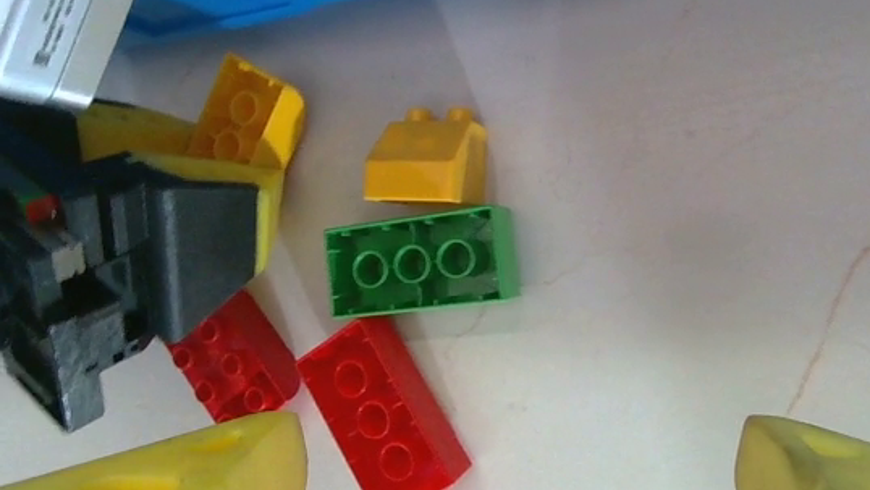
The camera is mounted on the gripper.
[request] how far between the green lego at (455,257) and the studded red lego at (396,440)
Tell me briefly.
[reply] The distance is about 65 mm.
[request] real length of the green lego at (455,257)? Tell me briefly.
[reply] My estimate is 66 mm.
[request] Set the gripper width for the green lego at (455,257): how wide is it? Tell me briefly.
[reply] About 30 mm, judging by the image.
